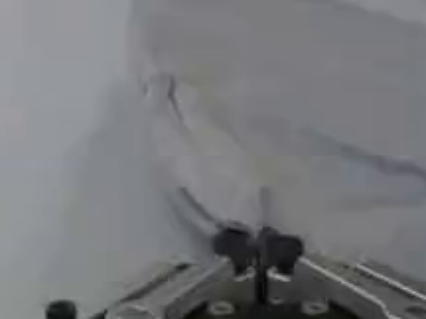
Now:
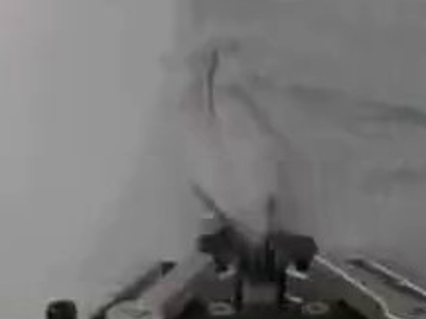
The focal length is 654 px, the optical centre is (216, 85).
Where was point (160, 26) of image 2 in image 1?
[41, 153]
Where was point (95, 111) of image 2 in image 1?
out of view
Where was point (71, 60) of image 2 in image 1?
out of view
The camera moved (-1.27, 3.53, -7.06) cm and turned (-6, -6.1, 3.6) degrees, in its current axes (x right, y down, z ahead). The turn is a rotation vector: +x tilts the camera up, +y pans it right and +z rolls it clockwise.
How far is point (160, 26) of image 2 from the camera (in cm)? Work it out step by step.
Same point in image 1: (41, 153)
Lens distortion: small
Corrected for the turn = (41, 153) rotated by (6, 6.1, -3.6) degrees = (117, 92)
Parallax in y = 92 - 26 = 66 px
Pixels from centre = 92 - 85 = 7 px
Depth = (focal length * move down - pixels from centre * move ahead) / parallax = (654 * 3.53 - 7 * (-7.06)) / 66 = (2308.62 - (-49.42)) / 66 = 2358.04 / 66 = 35.7 cm
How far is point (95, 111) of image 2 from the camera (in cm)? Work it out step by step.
Same point in image 1: out of view, so can't triangulate
Depth: about 29.6 cm
